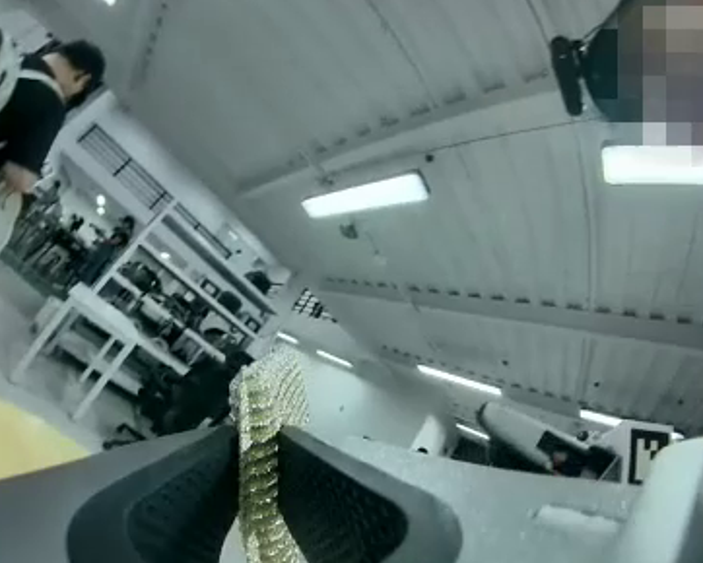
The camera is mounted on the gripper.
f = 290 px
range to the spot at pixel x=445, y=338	4313 mm
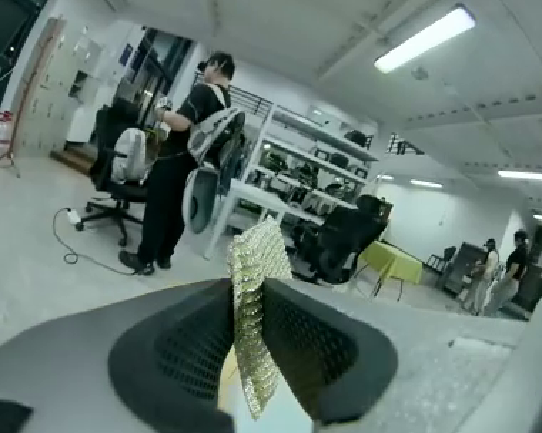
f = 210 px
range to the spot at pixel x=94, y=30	1977 mm
